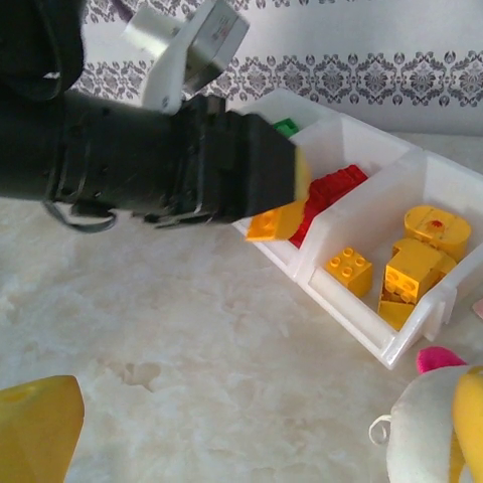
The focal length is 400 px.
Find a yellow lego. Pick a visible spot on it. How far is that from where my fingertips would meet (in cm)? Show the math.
Where the fingertips would meet: pixel (268, 395), depth ≈ 9.3 cm
Yellow lego: pixel (349, 267), depth ≈ 36.4 cm
Ahead = object depth − fingertip depth = 36.4 − 9.3 = 27.1 cm
Right of the fingertips ≈ 7.6 cm
Down from the fingertips ≈ -1.6 cm
Distance = √(ahead² + right² + down²) = √(27.1² + 7.6² + (-1.6)²) = 28.2 cm
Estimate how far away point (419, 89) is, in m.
0.516
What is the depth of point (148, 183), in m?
0.195
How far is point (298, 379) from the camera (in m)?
0.348
